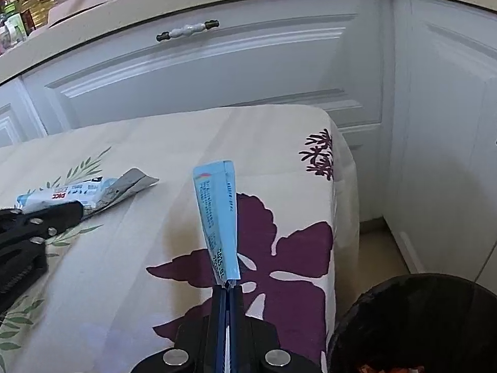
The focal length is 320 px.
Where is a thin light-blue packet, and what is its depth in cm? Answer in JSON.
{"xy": [214, 179], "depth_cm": 16.2}
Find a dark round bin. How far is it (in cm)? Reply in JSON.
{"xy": [447, 325], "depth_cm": 32.3}
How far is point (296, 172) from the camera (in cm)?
23.4
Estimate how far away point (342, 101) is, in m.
0.624
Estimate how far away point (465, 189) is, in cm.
42.0
